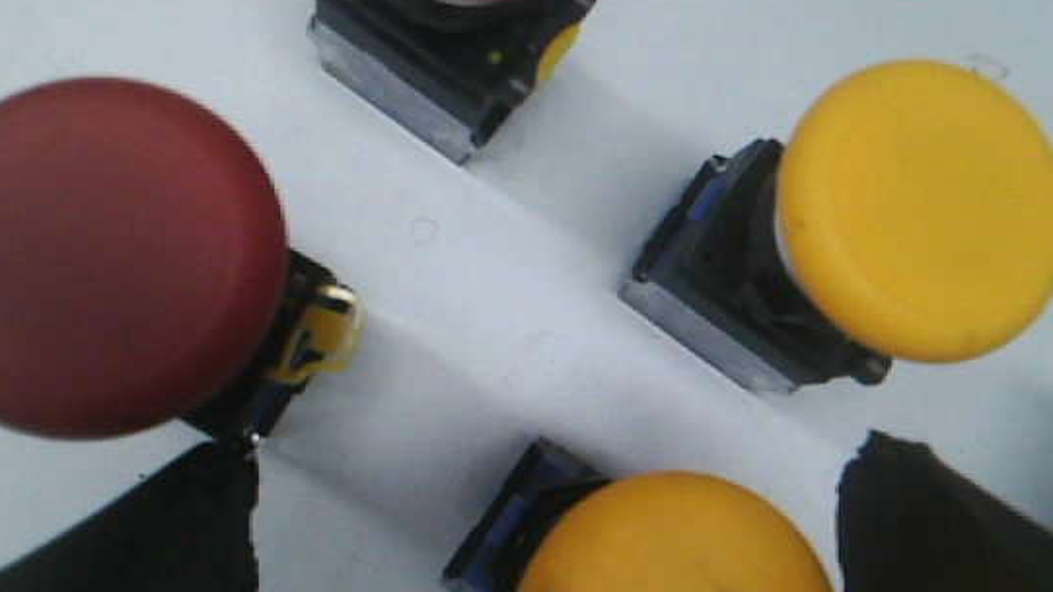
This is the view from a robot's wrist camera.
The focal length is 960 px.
the yellow button at x=925, y=203 width across: 38mm.
range to the red button at x=111, y=236: 99mm.
depth to the yellow button at x=925, y=203: 119mm.
est. distance the red button at x=111, y=236 to the yellow button at x=925, y=203: 94mm.
